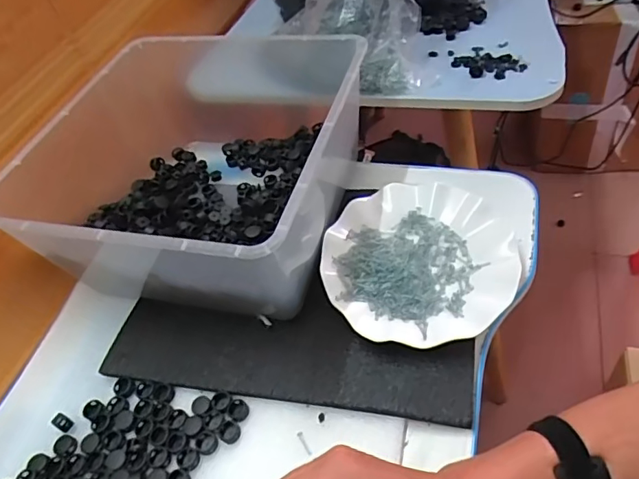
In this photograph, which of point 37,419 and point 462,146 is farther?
point 462,146

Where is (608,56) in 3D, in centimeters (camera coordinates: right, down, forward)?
(66.9, -42.4, 111.2)

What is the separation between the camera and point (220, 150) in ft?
2.22

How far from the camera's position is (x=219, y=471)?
0.43 meters

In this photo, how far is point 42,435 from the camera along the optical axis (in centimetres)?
47.2

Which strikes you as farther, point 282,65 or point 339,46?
point 282,65

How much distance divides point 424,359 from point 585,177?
115.2 cm

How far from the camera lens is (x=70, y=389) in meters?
0.50

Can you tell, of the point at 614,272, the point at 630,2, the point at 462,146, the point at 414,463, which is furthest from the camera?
the point at 614,272

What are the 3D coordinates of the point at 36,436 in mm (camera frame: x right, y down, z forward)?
(-248, 172, 473)

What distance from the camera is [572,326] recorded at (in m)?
1.21

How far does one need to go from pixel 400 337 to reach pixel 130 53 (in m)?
0.45

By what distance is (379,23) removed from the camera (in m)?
0.59

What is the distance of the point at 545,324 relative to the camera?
1.22 metres

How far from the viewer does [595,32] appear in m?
1.06

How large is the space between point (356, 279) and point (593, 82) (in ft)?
3.33

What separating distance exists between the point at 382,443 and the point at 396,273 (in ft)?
0.49

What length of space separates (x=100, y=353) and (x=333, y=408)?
242 millimetres

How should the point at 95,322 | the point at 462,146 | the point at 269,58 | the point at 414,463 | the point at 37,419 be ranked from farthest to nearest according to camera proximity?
the point at 462,146 > the point at 269,58 > the point at 95,322 > the point at 37,419 > the point at 414,463

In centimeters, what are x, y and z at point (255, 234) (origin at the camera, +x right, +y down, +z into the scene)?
(-6.6, -0.6, 53.5)

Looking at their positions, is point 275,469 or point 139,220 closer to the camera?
point 275,469

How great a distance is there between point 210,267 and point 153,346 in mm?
143

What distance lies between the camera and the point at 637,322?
1180 mm
